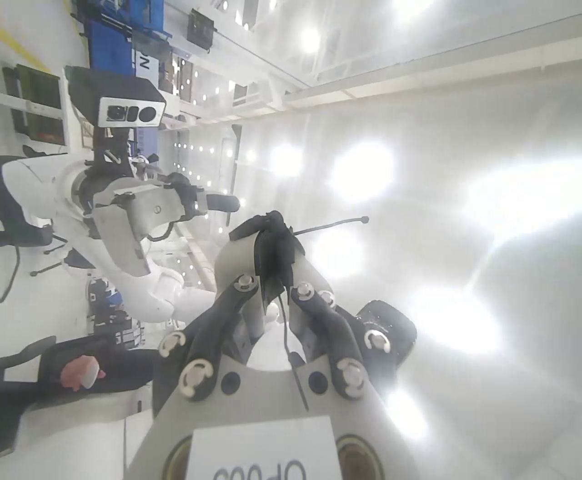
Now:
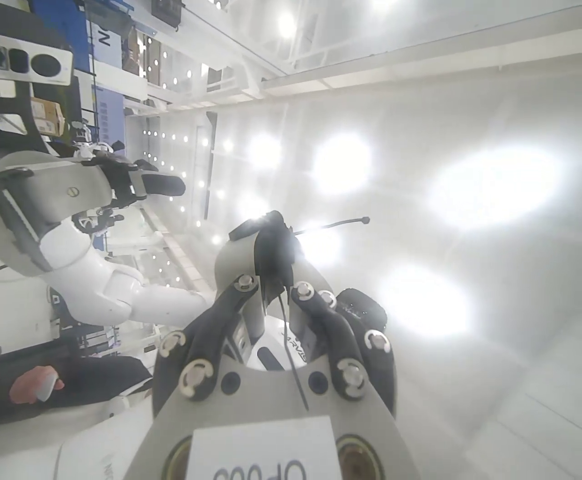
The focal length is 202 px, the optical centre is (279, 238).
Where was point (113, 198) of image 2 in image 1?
[183, 214]
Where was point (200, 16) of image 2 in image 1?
[230, 38]
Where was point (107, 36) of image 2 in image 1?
[147, 61]
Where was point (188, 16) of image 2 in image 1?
[218, 38]
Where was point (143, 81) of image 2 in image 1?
[176, 98]
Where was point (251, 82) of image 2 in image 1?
[274, 95]
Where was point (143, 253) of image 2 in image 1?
[169, 257]
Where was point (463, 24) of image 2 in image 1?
[495, 29]
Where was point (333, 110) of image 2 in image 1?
[355, 119]
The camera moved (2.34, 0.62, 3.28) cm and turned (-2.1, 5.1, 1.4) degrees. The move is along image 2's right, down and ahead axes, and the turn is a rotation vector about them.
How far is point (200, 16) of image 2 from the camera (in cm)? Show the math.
Match in image 1: (230, 38)
Lens distortion: small
Corrected for the turn = (230, 38) rotated by (2.1, -5.1, -1.4) degrees = (203, 18)
Parallax in x = 203 − 200 = 3 px, too small to triangulate
Depth ≈ 415.7 cm
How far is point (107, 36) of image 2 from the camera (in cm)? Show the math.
Match in image 1: (147, 61)
Lens distortion: small
Corrected for the turn = (147, 61) rotated by (2.1, -5.1, -1.4) degrees = (109, 38)
Parallax in x = 109 − 107 = 2 px, too small to triangulate
Depth ≈ 403.0 cm
